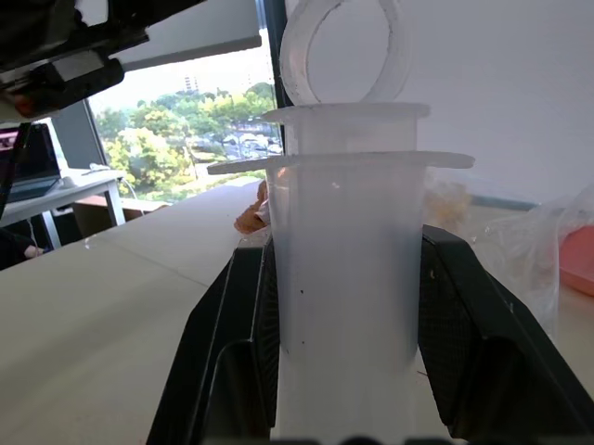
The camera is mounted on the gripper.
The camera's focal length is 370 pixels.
Prompt: Can you tell how far the syringe barrel located at (344, 260) is from the camera?
Response: 7.7 centimeters

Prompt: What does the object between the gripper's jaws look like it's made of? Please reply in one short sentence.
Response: It looks like it's made of translucent white plastic.

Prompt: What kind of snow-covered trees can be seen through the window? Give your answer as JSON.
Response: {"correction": "The trees outside the window are not snow-covered; they are leafy and green.", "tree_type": "unclear"}

Prompt: Pixel (298, 77) is less than 6 centimeters from camera, true? Write 1 for yes and 0 for no.
Response: 0

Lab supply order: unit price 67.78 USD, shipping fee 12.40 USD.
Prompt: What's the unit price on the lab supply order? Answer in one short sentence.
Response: The unit price is 67.78 USD.

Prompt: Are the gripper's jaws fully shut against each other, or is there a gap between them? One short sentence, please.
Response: The gripper is partly open, with its jaws apart on either side of a whitish plastic object.

